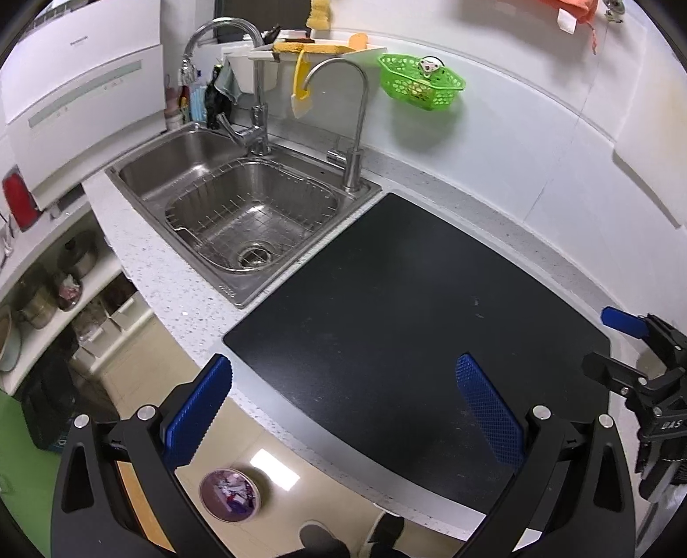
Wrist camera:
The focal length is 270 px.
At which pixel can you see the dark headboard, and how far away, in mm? Can't see any dark headboard
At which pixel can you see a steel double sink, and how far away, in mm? 237,203, 638 mm
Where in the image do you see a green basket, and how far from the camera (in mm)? 423,82, 325 mm
